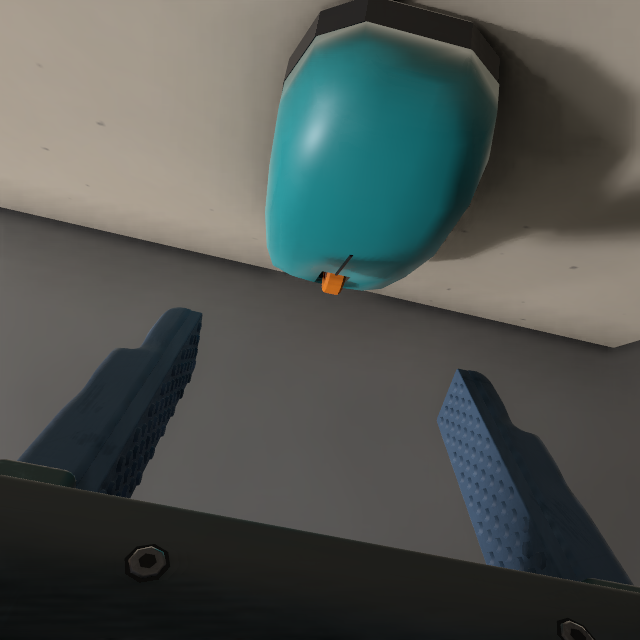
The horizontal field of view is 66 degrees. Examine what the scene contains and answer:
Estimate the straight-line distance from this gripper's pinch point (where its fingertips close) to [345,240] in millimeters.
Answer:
40

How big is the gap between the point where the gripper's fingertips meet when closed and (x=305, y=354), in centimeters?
11.3

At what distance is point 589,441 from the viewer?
11.06 inches

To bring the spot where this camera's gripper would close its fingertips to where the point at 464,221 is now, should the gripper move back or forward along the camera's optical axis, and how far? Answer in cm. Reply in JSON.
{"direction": "forward", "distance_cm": 4.1}

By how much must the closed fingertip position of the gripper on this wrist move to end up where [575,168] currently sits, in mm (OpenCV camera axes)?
(77, -62, 1)

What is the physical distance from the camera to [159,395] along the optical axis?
4.29 inches

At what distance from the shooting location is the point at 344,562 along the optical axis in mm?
60

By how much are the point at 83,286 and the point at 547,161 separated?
0.714ft

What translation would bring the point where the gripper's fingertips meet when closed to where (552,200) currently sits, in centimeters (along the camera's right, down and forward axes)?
(7.8, -5.6, 1.9)

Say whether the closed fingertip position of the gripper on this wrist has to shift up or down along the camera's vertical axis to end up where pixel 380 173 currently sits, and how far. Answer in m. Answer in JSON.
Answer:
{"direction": "up", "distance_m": 0.049}

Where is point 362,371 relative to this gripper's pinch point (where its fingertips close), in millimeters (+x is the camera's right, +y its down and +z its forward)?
(21, 13, 116)

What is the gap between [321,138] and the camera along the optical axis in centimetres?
11.3

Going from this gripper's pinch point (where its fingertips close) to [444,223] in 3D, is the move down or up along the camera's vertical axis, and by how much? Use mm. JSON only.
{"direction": "up", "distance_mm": 40}

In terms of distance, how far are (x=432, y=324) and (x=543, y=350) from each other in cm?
6.9

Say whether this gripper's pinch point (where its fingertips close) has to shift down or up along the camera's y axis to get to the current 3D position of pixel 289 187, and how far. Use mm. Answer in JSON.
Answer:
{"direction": "up", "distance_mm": 49}

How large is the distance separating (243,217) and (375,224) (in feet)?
0.341

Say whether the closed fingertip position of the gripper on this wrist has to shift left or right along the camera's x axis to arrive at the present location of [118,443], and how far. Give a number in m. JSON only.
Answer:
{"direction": "left", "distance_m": 0.037}

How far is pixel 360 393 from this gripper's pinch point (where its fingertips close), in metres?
0.116

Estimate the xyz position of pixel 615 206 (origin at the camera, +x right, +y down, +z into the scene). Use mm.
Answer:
(100, -38, 168)

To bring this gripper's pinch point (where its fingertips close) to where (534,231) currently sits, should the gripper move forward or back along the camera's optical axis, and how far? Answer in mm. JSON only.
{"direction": "forward", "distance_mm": 39}
